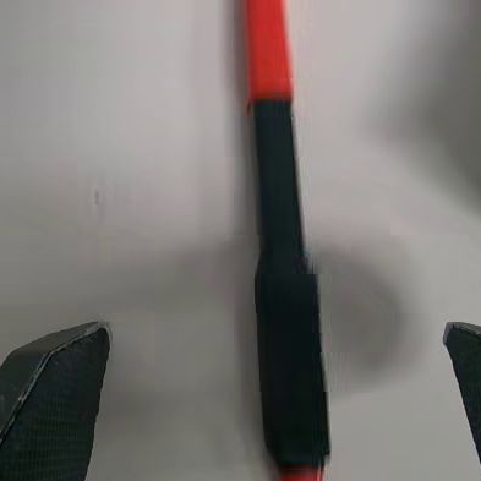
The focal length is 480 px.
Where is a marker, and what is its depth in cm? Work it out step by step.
Pixel: (285, 329)
Opposite edges: (255, 295), (317, 291)
Apparent size = √((317 - 255)² + (295 - 291)²) = 62 px
True size ≈ 1.4 cm
Distance = focal length · true size / apparent size = 480 · 1.4 / 62 = 10.8 cm
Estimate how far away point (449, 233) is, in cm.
11.2
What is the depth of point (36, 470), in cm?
6.7
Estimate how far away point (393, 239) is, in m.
0.111
